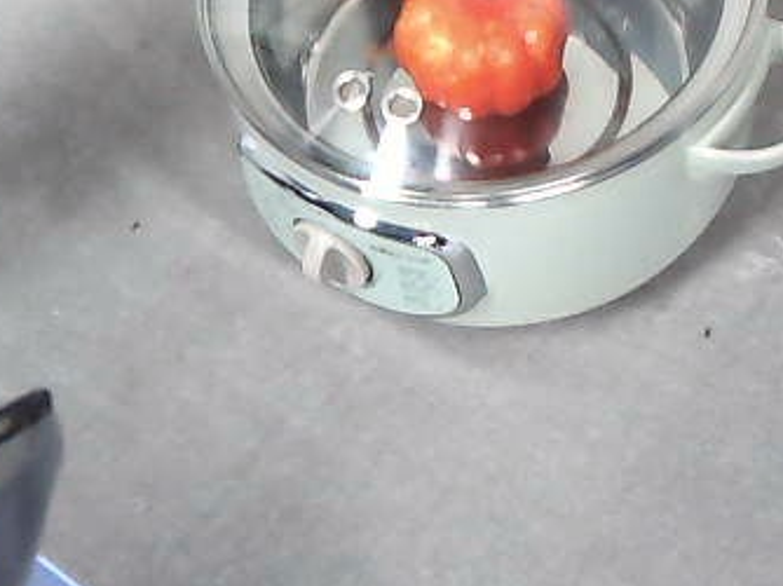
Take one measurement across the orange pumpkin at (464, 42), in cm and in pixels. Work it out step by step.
Actual span ≈ 8.0 cm
Opposite edges: (395, 51), (567, 31)
Apparent span = √((567 − 395)² + (51 − 31)²) = 173 px
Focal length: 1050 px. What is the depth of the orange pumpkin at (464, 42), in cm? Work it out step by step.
Depth = focal length × actual span ÷ apparent span = 1050 × 8.0 ÷ 173 = 48.6 cm
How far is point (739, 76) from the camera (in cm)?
41.2
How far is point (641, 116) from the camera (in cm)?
51.8
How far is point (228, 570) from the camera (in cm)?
47.2
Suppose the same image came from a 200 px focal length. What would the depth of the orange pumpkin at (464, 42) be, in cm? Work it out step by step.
Depth = focal length × actual span ÷ apparent span = 200 × 8.0 ÷ 173 = 9.2 cm
